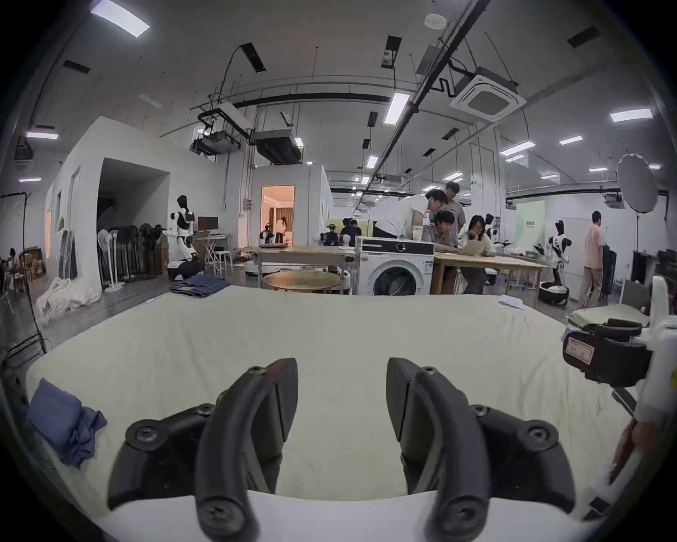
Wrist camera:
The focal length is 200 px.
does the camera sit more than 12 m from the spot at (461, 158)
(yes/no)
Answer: no
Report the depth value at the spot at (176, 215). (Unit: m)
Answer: 2.60 m
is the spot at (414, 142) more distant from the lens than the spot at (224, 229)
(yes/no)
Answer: yes
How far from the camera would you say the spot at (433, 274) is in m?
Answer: 1.56 m
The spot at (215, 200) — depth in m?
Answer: 4.96 m
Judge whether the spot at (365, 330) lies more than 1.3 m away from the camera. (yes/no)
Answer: no
